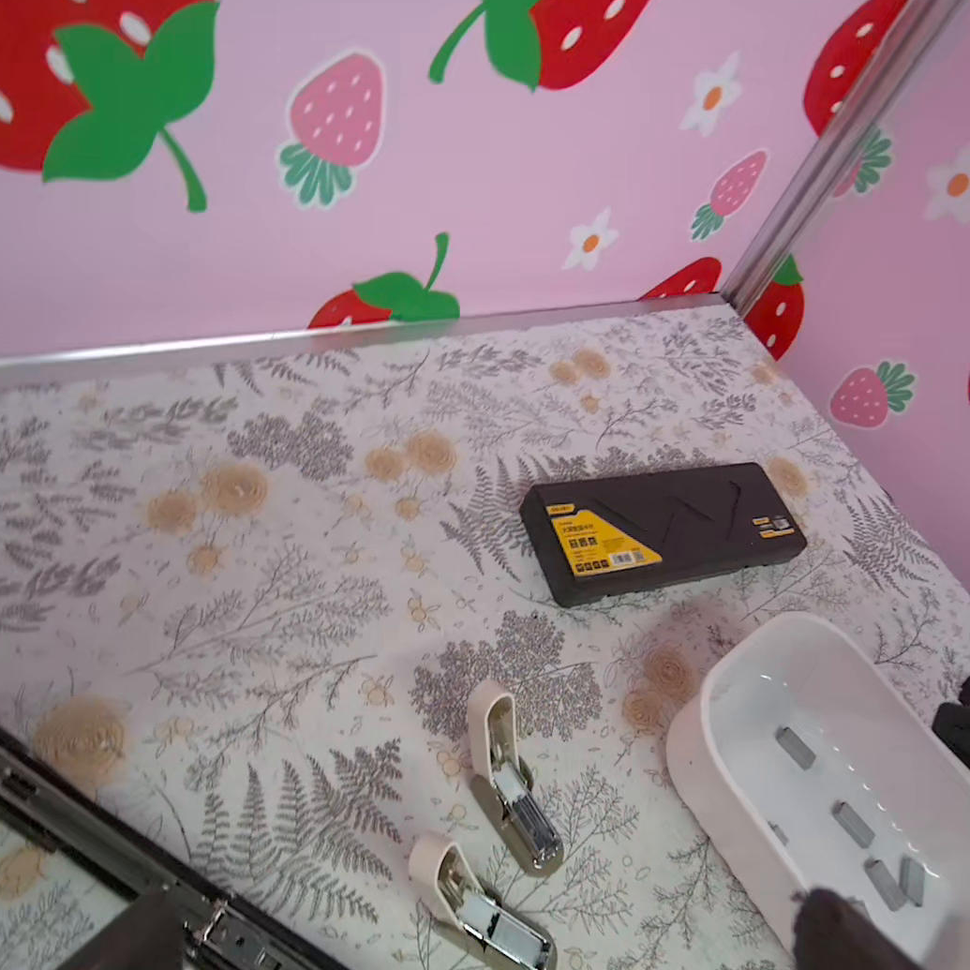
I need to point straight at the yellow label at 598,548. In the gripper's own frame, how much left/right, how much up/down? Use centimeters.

Move the gripper 8.1 cm to the right and 11.1 cm down.

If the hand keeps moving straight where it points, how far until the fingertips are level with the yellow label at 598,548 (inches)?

Looks like 14.0 in.

